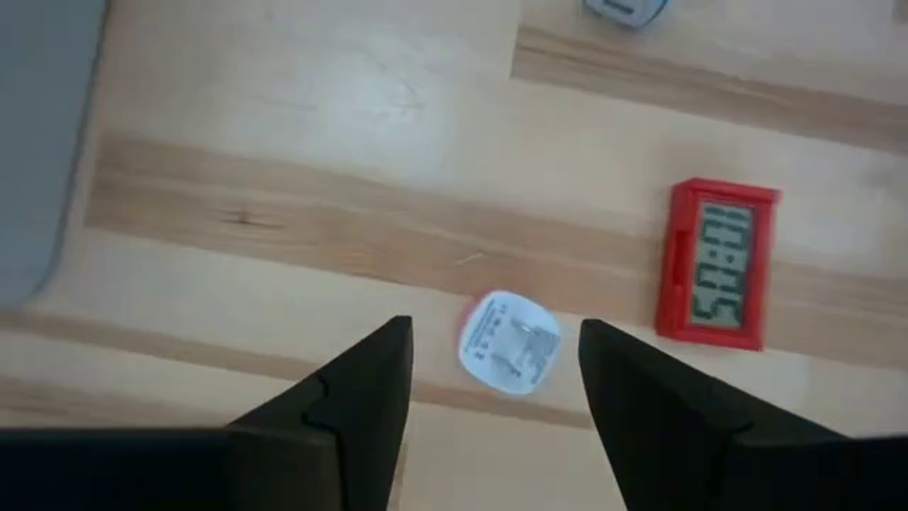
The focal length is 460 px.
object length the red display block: 6 cm
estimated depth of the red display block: 17 cm
